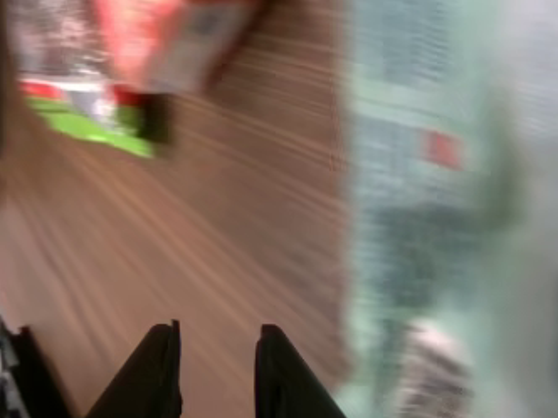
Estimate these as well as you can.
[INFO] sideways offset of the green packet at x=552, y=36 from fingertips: Right by 6 centimetres.
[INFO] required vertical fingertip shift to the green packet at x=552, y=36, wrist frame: Up by 5 centimetres.
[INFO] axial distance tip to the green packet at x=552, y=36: 2 centimetres.
